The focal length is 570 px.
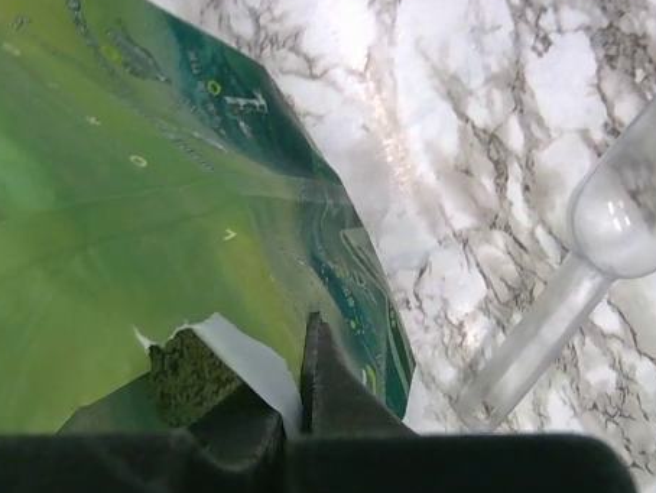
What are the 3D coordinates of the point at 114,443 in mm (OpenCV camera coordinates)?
(-13, 12, 34)

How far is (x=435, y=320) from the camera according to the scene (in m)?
0.337

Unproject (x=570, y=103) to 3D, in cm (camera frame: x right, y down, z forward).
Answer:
(14.1, -8.3, 32.9)

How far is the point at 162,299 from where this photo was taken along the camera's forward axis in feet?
0.334

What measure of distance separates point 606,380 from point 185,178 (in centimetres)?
29.5

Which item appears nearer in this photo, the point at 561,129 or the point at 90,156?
the point at 90,156

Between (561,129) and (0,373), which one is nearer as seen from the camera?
(0,373)

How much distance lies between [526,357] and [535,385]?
44 millimetres

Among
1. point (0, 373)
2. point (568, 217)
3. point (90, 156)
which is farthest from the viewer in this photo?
point (568, 217)

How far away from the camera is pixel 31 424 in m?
0.079

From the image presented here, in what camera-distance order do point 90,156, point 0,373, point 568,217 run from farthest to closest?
point 568,217 → point 90,156 → point 0,373

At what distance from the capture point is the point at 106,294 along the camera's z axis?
0.309 ft

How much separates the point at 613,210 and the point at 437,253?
0.099 meters

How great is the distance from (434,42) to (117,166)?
0.265 meters

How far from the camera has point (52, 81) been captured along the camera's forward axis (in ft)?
0.401

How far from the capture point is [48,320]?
8.6 centimetres

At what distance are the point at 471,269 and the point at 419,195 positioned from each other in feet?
0.175

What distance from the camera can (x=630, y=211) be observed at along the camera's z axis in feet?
1.063

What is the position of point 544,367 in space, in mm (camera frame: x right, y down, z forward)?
(116, 65, 300)

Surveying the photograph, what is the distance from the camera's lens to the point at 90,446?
3.4 centimetres

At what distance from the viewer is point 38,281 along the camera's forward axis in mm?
87

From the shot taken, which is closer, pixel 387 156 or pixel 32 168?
pixel 32 168
